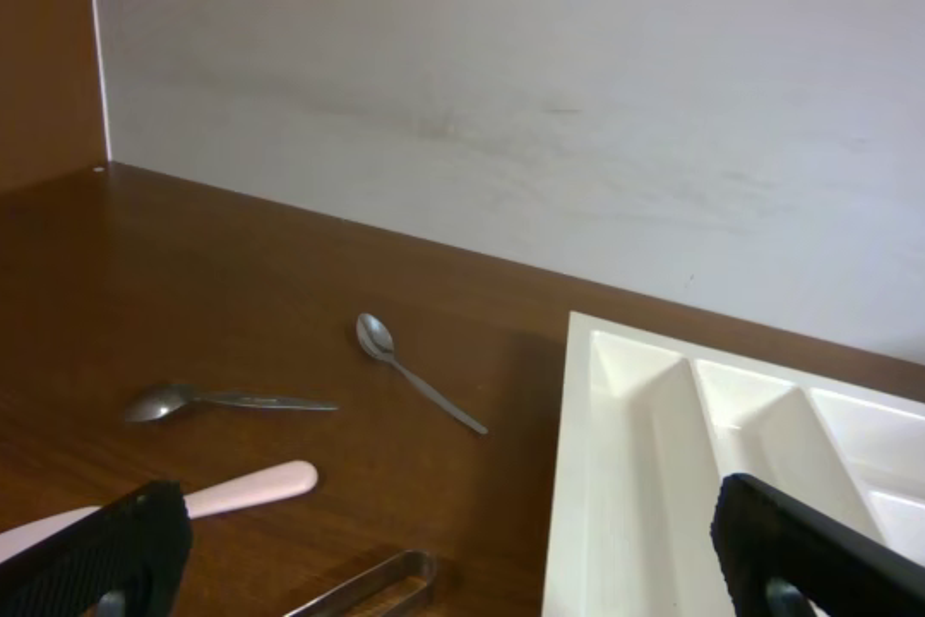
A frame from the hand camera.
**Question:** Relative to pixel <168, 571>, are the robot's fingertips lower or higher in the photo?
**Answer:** Higher.

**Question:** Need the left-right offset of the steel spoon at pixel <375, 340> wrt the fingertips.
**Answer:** Left by 63 millimetres.

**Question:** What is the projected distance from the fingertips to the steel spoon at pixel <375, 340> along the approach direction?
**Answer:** 313 millimetres.

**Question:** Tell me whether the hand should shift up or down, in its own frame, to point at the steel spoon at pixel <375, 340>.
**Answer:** Down.

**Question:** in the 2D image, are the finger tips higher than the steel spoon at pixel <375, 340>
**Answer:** No.

